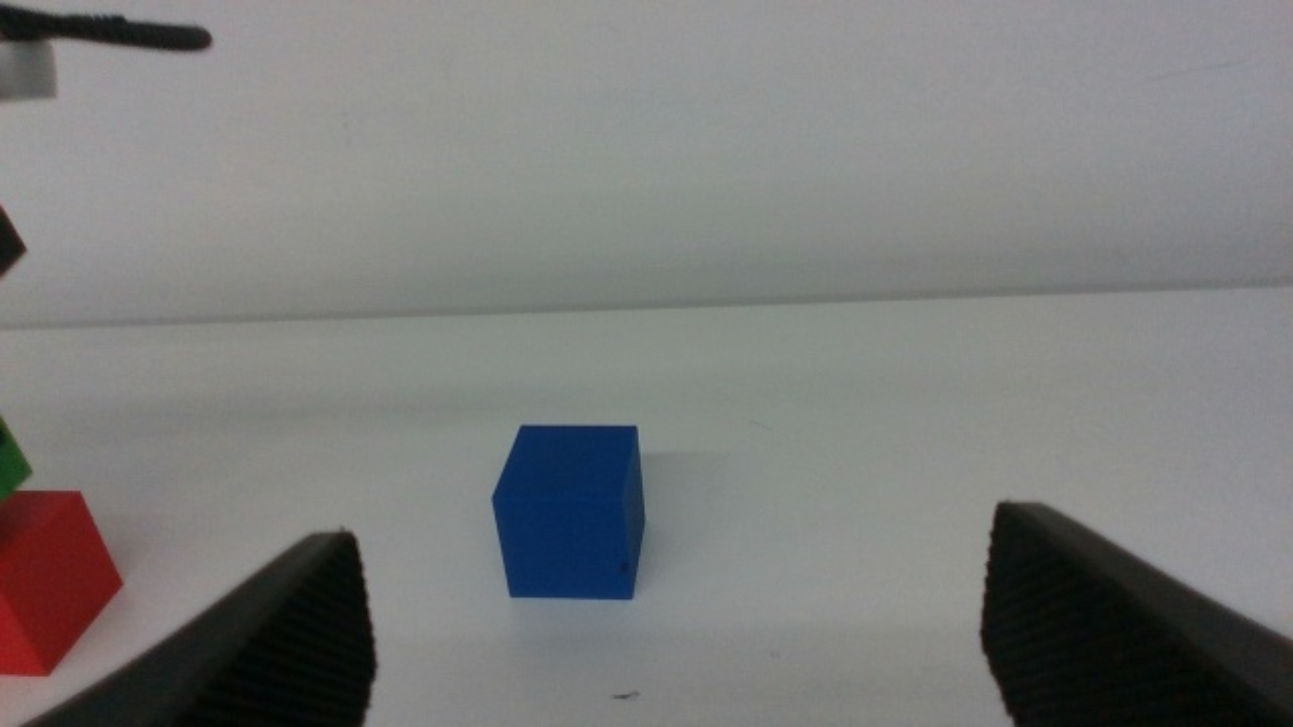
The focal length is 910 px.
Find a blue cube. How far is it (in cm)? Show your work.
Position in the image: (570, 511)
Opposite edges: (566, 596), (569, 427)
Size in the image = √((569 − 566)² + (596 − 427)²) = 169 px
True size ≈ 6.7 cm
Depth = focal length × true size / size in the image = 910 × 6.7 / 169 = 36.1 cm
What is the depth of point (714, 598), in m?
0.36
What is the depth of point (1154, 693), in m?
0.08
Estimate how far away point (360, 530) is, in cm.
40.7
